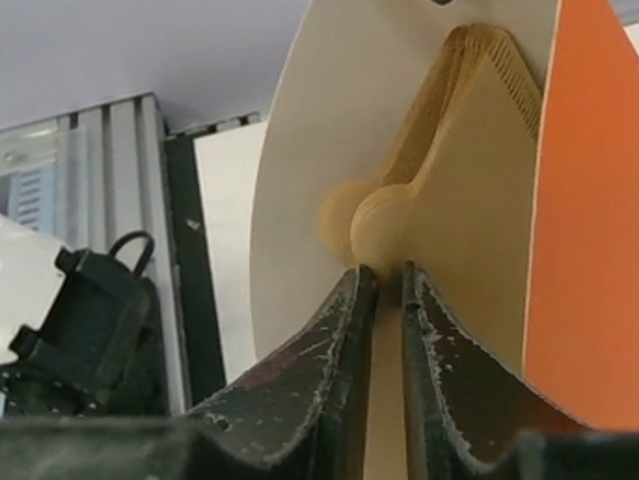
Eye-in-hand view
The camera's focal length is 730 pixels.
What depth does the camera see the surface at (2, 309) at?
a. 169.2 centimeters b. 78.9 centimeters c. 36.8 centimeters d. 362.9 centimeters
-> c
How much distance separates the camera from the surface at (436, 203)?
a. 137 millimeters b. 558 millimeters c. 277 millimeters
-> a
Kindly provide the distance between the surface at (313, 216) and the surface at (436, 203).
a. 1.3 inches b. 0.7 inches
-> a
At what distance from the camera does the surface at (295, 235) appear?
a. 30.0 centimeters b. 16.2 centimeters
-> b
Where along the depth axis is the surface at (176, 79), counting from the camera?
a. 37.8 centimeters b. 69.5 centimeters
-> b
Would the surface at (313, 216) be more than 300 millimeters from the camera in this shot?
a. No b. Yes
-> a
